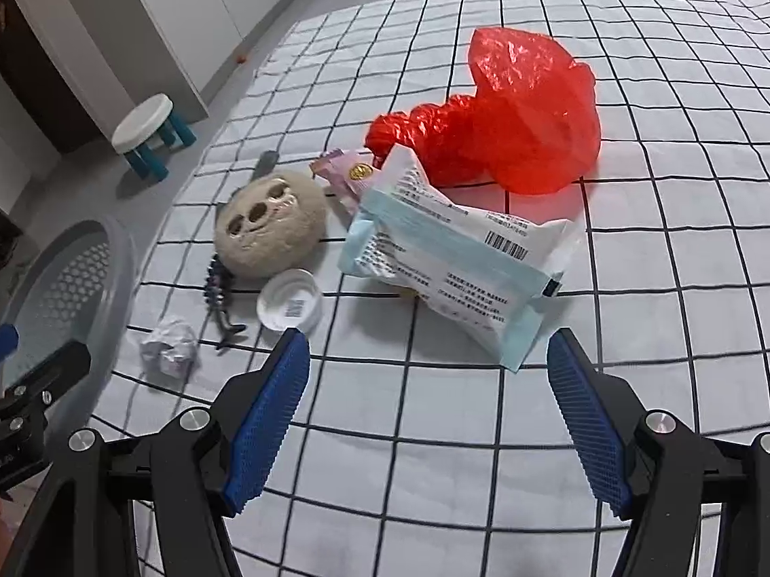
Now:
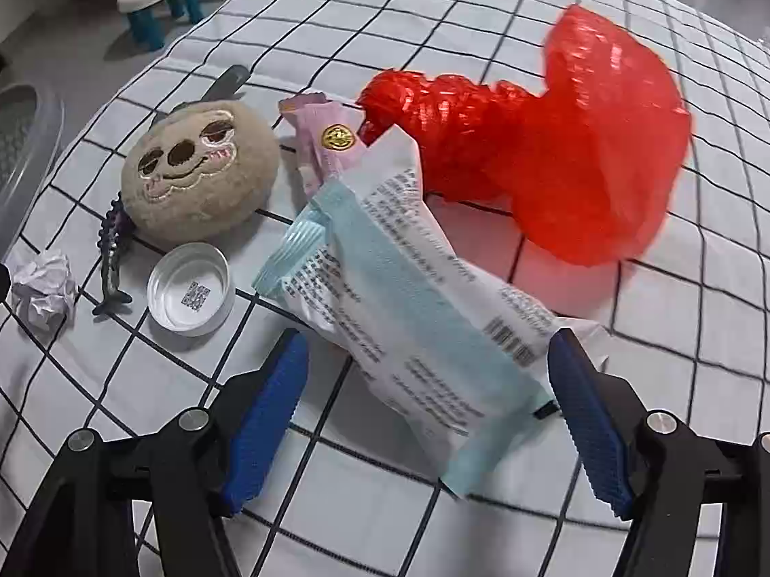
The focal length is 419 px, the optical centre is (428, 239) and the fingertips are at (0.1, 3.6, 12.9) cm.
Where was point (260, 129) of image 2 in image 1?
[307, 182]
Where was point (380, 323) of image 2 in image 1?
[421, 258]
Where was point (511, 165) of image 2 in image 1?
[476, 145]
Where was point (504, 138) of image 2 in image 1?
[466, 130]
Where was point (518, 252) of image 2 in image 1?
[507, 200]
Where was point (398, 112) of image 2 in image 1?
[393, 140]
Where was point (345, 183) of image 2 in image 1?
[376, 189]
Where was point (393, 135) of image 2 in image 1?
[395, 151]
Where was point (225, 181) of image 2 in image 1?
[295, 220]
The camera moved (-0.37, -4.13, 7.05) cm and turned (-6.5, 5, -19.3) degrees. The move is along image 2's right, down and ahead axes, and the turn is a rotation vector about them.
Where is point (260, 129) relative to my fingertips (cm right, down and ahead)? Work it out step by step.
In image 1: (307, 182)
Lens distortion: significant, but it mostly cancels in the depth
Corrected for the turn = (307, 182) rotated by (6.5, -5, 19.3) degrees = (299, 86)
Shift in y = 86 - 129 = -43 px
Pixels from centre = 86 - 239 = -153 px
Depth = (focal length × move down - pixels from centre × move ahead) / shift = (419 × (-4.13) - (-153) × 7.05) / (-43) = (-1730.47 - (-1078.65)) / (-43) = -651.82 / (-43) = 15.2 cm
Right of the camera ≈ -6.6 cm
Down from the camera ≈ -4.3 cm
Offset = (right, down, depth) - fingertips = (-6.6, -4.3, 15.2) - (0.1, 3.6, 12.9) = (-6.7, -7.9, 2.3) cm
Would the fingertips close on that exact spot? no
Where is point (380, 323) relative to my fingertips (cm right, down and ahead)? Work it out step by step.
In image 1: (421, 258)
Lens distortion: small
Corrected for the turn = (421, 258) rotated by (6.5, -5, 19.3) degrees = (387, 202)
Shift in y = 202 - 323 = -121 px
Pixels from centre = 202 - 239 = -37 px
Depth = (focal length × move down - pixels from centre × move ahead) / shift = (419 × (-4.13) - (-37) × 7.05) / (-121) = (-1730.47 - (-260.85)) / (-121) = -1469.62 / (-121) = 12.1 cm
Right of the camera = (x - centre x) × depth / focal length = (380 - 428) × 12.1 / 419 = -1.4 cm
Down from the camera = (y - centre y) × depth / focal length = (323 - 239) × 12.1 / 419 = 2.4 cm
Offset = (right, down, depth) - fingertips = (-1.4, 2.4, 12.1) - (0.1, 3.6, 12.9) = (-1.5, -1.2, -0.8) cm
Would the fingertips close on that exact spot? maybe
